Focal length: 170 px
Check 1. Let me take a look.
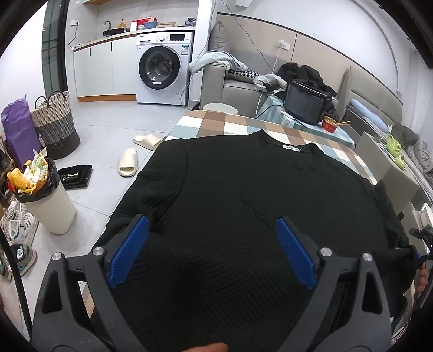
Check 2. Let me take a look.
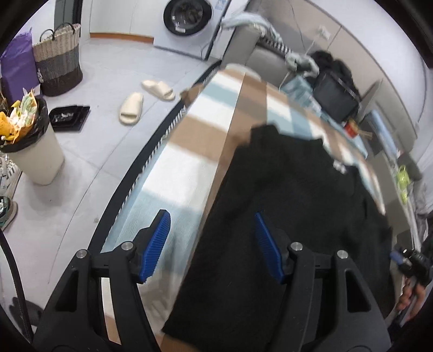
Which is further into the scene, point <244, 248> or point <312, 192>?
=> point <312, 192>
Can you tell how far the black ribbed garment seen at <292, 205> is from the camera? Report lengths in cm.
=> 18.0
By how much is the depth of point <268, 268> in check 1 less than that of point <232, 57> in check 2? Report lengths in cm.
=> 100.3
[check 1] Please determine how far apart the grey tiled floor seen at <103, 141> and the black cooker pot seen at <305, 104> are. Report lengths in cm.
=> 147.6
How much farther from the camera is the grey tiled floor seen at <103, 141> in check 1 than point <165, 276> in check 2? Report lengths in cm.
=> 102.4
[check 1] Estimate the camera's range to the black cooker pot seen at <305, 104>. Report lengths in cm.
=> 80.7
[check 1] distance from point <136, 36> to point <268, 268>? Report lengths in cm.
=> 214.1
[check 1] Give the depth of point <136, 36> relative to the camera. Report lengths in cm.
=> 126.5
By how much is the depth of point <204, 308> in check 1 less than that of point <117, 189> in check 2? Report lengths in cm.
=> 46.4
